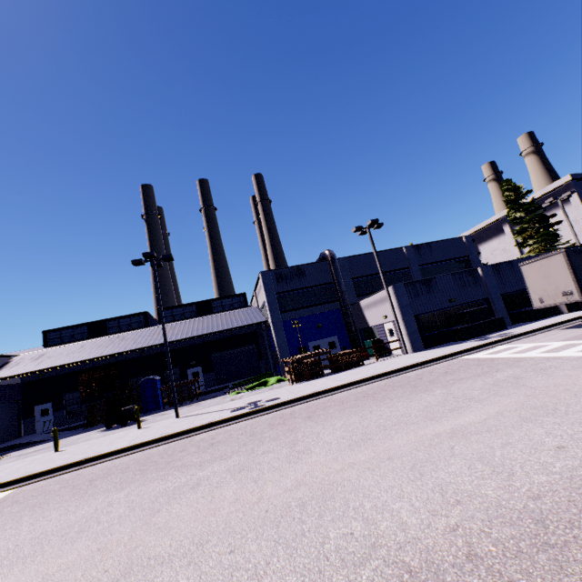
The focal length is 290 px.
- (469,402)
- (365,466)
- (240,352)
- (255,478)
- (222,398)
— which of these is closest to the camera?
(365,466)

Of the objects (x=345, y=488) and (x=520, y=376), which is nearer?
(x=345, y=488)

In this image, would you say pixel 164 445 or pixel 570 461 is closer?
pixel 570 461

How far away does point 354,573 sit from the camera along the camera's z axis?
332 centimetres

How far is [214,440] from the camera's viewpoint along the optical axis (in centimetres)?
1079

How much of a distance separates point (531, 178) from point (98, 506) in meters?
67.2

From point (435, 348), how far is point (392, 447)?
15400 mm

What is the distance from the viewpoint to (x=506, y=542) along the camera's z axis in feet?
10.6

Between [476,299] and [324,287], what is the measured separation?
42.3 ft

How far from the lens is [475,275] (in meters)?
23.1

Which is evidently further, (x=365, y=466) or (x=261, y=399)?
(x=261, y=399)

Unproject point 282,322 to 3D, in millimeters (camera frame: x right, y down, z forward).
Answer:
(-814, 2955, 27406)

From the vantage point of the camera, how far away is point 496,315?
22.5m

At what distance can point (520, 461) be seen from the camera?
470 cm

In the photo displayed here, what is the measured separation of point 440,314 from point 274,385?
13824 mm

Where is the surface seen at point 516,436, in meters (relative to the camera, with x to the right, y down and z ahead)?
(4.32, 2.77, 5.57)

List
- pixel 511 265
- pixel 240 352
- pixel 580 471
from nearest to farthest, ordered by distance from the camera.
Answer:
pixel 580 471 < pixel 511 265 < pixel 240 352

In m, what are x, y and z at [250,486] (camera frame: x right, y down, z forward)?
(-0.86, 4.16, 6.18)

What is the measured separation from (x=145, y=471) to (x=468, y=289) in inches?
930

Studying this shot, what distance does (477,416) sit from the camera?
22.8ft

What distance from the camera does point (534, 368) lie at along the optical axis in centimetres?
993

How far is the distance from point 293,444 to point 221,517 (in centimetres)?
330

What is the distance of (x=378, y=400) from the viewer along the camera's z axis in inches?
424
